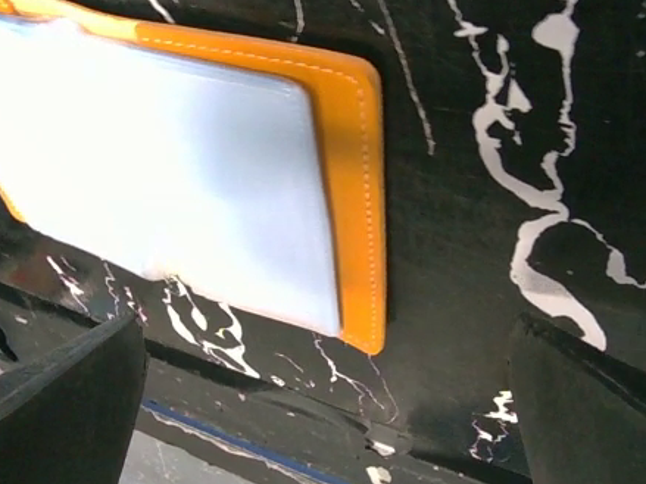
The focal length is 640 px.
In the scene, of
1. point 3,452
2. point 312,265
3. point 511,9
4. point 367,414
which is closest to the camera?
point 3,452

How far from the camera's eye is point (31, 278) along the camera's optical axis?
31.8cm

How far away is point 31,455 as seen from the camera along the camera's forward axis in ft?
0.301

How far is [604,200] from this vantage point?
0.127 metres

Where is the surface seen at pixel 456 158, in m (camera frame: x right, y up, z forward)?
(0.029, 0.018, 0.136)

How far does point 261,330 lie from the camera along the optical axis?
24.3 cm

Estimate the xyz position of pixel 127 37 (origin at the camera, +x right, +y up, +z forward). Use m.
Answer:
(-0.045, 0.047, 0.146)

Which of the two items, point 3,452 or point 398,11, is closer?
point 3,452

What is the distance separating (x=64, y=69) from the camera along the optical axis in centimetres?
16.3

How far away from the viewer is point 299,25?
5.12 inches

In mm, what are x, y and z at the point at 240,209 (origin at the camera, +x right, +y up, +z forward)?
(-22, 9, 171)

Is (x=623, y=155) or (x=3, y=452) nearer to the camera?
(x=3, y=452)

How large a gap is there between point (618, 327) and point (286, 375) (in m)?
0.145

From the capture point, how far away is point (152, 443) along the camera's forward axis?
0.455m

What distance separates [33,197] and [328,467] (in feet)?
0.650

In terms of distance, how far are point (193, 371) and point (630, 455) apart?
26.4 cm

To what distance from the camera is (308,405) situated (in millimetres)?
293

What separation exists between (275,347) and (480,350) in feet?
0.291

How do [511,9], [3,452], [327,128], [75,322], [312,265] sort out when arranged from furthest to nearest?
[75,322] → [312,265] → [327,128] → [511,9] → [3,452]

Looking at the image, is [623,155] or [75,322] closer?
[623,155]

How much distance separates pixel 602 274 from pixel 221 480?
35.9 centimetres

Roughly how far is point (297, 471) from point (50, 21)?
0.264 meters

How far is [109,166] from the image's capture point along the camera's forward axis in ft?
0.611
